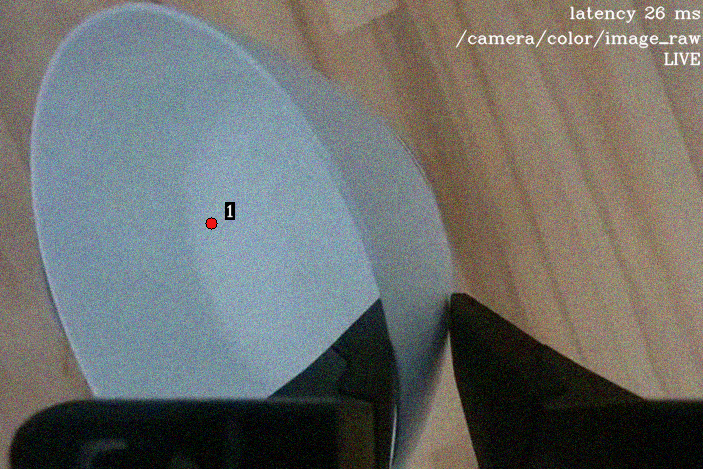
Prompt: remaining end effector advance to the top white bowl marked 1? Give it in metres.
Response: 0.055

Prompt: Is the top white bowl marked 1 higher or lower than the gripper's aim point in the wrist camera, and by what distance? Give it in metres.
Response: up 0.005

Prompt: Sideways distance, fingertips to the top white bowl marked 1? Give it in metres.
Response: left 0.078

